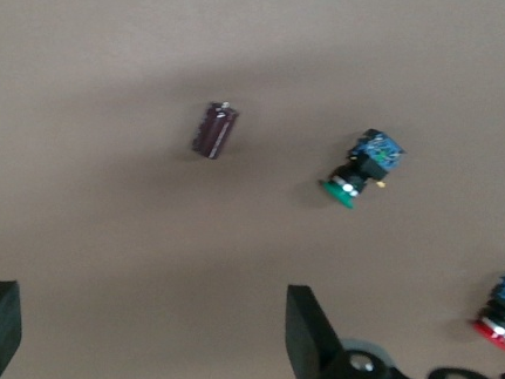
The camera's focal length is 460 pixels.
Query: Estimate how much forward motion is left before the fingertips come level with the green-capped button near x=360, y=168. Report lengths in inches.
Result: 11.0 inches
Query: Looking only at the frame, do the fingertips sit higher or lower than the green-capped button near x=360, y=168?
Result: lower
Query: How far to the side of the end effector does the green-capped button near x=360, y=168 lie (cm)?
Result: 18.4 centimeters right
